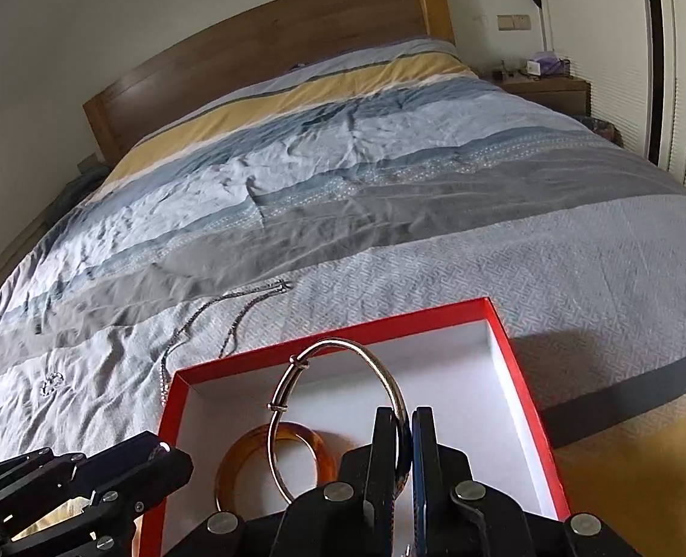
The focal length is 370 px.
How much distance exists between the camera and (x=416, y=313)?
19.9 cm

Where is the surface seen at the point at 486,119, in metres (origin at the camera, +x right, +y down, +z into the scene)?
(0.236, -0.285, 0.573)

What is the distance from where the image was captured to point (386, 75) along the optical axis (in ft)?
3.761

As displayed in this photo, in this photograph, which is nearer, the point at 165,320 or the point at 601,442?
the point at 601,442

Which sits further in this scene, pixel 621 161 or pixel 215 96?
pixel 215 96

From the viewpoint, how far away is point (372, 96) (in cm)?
101.7

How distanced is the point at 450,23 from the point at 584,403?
1.726 meters

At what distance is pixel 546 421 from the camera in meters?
0.159

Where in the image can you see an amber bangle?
[245, 449]

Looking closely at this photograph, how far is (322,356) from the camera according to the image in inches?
8.52

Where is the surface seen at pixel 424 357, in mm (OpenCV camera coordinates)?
(47, 46, 210)

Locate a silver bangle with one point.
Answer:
(335, 394)

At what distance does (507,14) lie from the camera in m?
1.345

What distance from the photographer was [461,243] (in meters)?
0.290

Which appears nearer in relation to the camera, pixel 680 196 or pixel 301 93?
pixel 680 196

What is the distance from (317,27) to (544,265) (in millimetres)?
1623

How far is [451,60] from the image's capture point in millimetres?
1136

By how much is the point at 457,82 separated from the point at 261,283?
90.4 cm

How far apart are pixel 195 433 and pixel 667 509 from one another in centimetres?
27.4

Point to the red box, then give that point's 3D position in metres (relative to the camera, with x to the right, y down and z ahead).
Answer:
[522,388], at (0.078, 0.048, 0.145)
